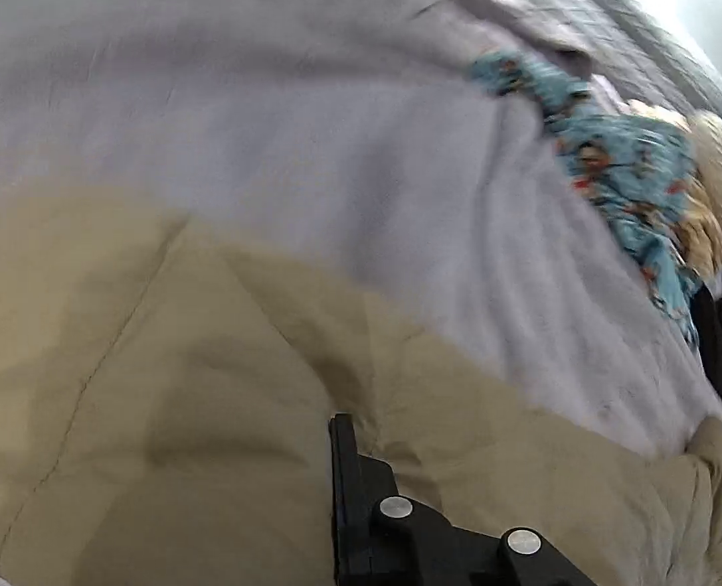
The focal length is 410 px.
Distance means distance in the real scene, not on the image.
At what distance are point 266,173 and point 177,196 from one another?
4.8 cm

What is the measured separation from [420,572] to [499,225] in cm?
28.2

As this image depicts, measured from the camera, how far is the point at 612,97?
93.3 cm

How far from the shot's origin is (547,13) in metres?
1.025

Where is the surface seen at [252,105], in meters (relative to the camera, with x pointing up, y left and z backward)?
(0.111, 0.060, -0.216)

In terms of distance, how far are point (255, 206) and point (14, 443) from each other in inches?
5.49

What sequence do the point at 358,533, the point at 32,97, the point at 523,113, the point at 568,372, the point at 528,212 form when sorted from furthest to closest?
the point at 523,113 > the point at 528,212 > the point at 568,372 > the point at 32,97 > the point at 358,533

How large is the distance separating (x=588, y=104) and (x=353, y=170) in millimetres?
463

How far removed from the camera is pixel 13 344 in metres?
0.091

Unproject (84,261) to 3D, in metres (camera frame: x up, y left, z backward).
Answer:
(0.012, 0.093, -0.117)

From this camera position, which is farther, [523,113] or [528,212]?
[523,113]

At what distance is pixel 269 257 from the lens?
0.157 metres

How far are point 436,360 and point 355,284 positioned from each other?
4.8 centimetres

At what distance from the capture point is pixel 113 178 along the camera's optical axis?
15.2cm

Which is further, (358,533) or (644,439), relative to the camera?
(644,439)

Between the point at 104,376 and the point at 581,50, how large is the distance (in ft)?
3.869

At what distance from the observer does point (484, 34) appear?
27.50 inches

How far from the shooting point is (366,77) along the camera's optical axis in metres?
0.301

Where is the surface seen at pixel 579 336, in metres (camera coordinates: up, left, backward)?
(-0.030, -0.170, -0.285)

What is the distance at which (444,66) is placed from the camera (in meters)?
0.413

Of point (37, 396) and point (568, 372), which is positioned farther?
point (568, 372)

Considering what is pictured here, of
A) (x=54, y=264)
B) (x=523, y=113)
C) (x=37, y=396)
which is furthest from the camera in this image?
(x=523, y=113)

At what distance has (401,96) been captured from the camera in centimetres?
30.6
